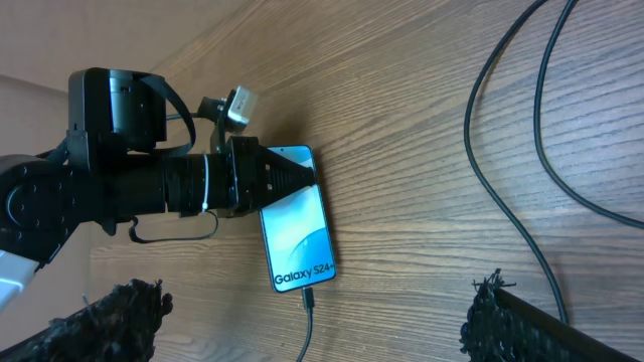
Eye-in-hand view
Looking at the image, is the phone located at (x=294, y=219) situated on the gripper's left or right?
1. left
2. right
1
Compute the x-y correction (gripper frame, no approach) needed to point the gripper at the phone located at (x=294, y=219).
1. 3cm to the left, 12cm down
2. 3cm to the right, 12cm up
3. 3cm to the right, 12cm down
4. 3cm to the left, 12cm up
1
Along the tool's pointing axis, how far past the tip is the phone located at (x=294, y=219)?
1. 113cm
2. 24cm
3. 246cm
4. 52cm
2
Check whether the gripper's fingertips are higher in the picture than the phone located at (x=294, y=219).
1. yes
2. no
2
